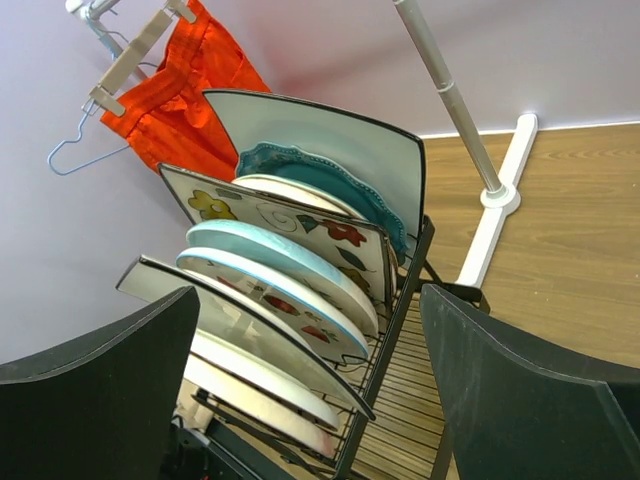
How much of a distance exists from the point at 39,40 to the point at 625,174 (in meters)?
0.984

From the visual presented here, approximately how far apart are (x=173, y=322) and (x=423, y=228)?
0.316 metres

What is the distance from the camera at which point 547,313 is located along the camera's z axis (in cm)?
52.8

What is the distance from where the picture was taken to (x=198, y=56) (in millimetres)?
749

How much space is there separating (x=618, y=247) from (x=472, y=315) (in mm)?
554

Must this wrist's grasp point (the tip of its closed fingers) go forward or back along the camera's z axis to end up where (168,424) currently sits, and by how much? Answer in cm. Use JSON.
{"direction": "back", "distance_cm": 2.8}

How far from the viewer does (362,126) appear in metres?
0.309

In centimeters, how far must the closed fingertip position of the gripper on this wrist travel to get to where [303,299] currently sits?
14.5

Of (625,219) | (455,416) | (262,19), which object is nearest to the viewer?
(455,416)

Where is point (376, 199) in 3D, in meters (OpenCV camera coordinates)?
(0.047, -0.037, 0.344)

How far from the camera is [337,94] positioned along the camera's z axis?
911mm

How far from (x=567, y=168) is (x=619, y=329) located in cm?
28.0

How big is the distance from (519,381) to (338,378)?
23.0 centimetres

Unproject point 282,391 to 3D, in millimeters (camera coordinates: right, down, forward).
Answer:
(-28, 105, 276)

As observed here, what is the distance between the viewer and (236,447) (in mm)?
681

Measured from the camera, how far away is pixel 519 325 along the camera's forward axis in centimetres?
53.9

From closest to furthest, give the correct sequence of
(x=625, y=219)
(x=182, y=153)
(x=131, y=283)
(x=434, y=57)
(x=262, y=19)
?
(x=131, y=283) → (x=434, y=57) → (x=625, y=219) → (x=182, y=153) → (x=262, y=19)

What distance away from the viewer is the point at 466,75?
2.309 feet

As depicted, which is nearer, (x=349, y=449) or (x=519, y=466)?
(x=519, y=466)

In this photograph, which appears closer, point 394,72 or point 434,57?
point 434,57

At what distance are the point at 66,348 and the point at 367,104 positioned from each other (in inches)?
34.80

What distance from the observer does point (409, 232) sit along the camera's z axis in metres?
0.388

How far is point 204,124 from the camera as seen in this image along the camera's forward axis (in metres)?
0.752

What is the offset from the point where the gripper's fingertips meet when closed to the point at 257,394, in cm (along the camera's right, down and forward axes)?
(-3.9, 8.4, 11.8)

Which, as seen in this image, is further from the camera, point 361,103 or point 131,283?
point 361,103

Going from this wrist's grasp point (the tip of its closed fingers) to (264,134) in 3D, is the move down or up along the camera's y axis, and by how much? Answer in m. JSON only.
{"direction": "up", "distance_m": 0.124}

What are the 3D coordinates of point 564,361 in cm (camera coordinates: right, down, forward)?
(4.6, 2.3, 7.4)
